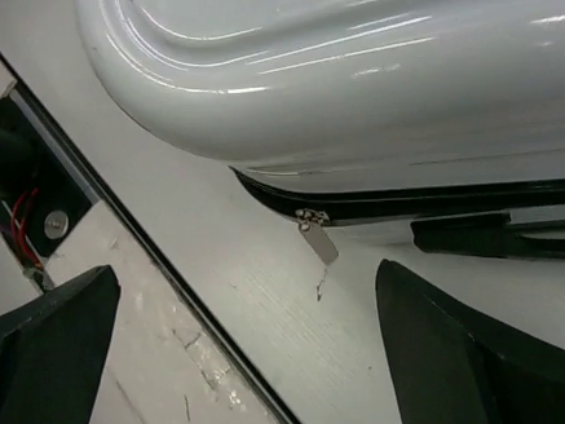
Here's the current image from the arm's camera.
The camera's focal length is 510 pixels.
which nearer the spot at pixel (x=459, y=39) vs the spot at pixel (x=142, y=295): the spot at pixel (x=459, y=39)
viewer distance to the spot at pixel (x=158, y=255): 0.434 m
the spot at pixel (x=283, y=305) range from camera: 0.375 m
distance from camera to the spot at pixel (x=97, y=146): 0.483 m
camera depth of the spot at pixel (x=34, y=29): 0.561 m
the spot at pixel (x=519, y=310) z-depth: 0.315 m
